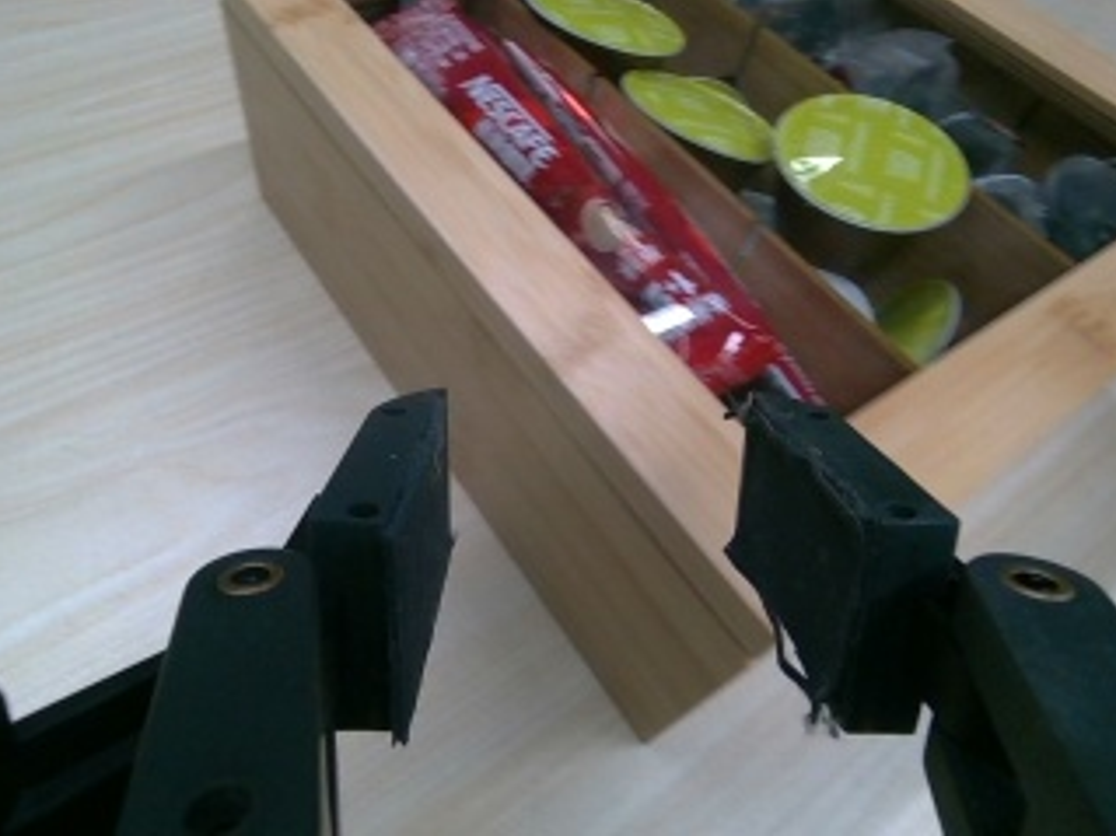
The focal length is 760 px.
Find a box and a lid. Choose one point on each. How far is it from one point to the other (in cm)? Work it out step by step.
Box: at (592, 435), depth ≈ 14.4 cm
Lid: at (872, 162), depth ≈ 20.3 cm
Gap across the image ≈ 10.8 cm
Depth gap = 20.3 - 14.4 = 5.9 cm
Total distance = √(gap across the image² + depth gap²) = √(10.8² + 5.9²) = 12.3 cm
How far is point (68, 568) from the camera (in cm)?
19.8
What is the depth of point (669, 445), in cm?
13.8
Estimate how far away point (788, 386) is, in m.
0.179
